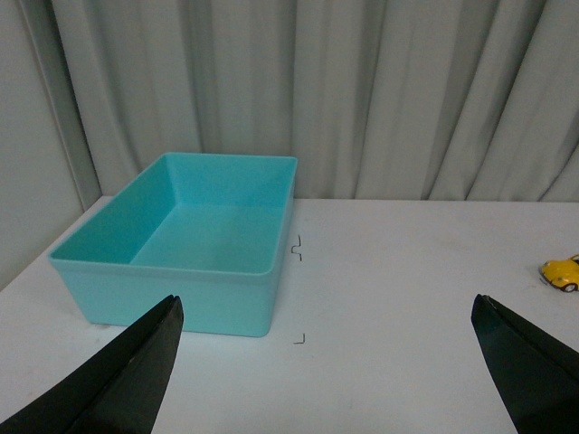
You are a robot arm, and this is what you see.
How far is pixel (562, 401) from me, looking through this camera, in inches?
2.8 in

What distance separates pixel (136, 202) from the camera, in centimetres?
53.3 cm

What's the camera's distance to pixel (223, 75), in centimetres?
53.1 cm

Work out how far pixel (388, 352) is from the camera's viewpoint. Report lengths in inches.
15.7 in

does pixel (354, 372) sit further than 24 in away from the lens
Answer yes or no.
No

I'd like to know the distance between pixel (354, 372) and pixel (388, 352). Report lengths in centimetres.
5.0 cm

